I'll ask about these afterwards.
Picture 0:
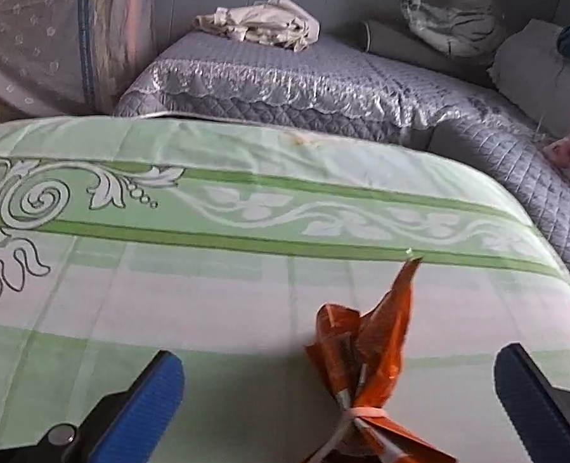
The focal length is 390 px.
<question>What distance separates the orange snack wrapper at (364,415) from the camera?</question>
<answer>17.0 cm</answer>
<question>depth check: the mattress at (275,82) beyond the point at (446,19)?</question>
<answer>No</answer>
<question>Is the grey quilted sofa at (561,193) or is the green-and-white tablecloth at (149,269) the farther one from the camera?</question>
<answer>The grey quilted sofa</answer>
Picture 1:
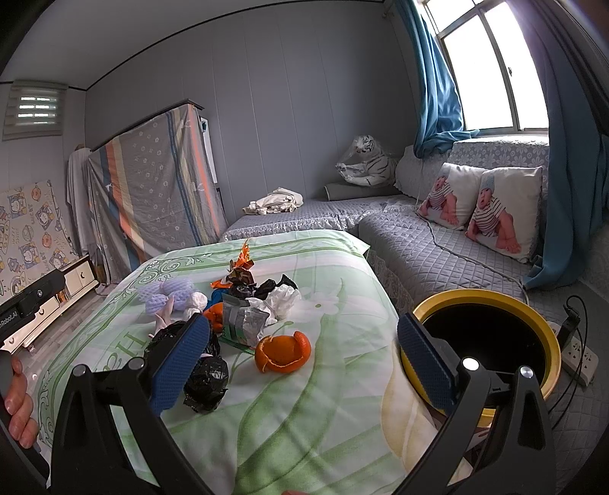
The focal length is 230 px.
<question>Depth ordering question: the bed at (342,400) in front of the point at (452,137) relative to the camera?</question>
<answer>Yes</answer>
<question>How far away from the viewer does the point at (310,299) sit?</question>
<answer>38.5 cm</answer>
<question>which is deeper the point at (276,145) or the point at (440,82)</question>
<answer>The point at (276,145)</answer>
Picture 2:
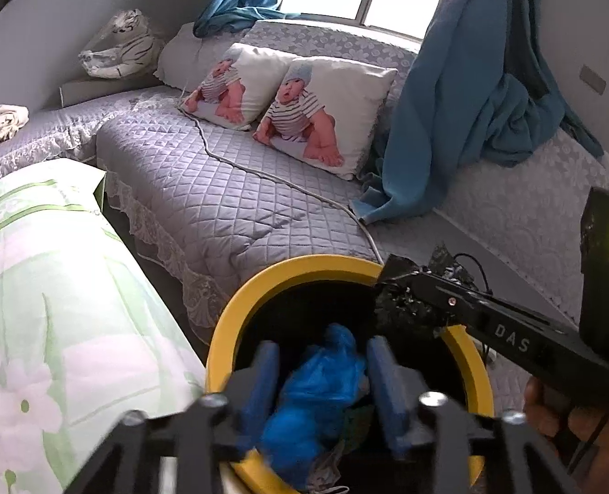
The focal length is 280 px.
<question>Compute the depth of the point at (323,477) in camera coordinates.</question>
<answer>26.5 cm</answer>
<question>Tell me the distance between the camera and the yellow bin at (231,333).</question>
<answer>19.5 cm</answer>
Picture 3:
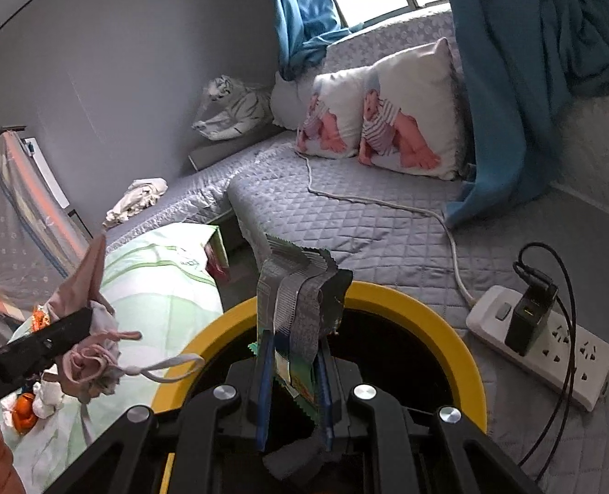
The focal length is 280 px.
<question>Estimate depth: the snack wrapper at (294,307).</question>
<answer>10.5 cm</answer>
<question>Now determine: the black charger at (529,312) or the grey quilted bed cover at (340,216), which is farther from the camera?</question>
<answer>The grey quilted bed cover</answer>
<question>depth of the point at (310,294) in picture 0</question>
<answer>27.0 cm</answer>
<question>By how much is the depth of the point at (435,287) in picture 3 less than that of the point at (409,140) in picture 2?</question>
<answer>31.9 cm</answer>
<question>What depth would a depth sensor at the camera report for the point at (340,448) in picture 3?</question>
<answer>6.3 cm</answer>
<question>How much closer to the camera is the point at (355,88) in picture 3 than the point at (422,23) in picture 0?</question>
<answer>70.0 cm</answer>
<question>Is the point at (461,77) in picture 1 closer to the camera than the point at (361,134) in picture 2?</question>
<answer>No</answer>
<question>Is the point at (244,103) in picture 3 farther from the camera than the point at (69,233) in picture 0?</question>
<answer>Yes</answer>
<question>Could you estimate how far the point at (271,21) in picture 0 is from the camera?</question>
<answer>140.7 cm</answer>
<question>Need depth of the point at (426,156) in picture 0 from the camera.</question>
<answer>47.2 cm</answer>
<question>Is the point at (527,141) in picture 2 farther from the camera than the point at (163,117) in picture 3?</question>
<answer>No</answer>
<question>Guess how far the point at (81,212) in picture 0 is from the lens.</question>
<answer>29.5 cm</answer>
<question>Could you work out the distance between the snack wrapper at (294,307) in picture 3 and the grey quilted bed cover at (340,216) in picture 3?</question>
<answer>51.9 cm</answer>
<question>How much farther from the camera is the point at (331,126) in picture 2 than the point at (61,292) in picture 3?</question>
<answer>61.6 cm</answer>
